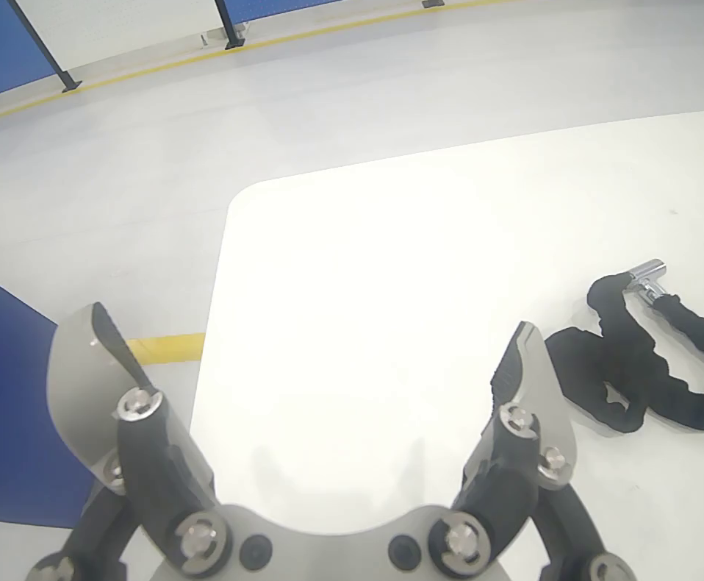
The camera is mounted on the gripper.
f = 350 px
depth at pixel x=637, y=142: 46 cm
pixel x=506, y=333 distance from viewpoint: 33 cm
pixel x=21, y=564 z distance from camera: 83 cm
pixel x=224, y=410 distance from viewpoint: 32 cm
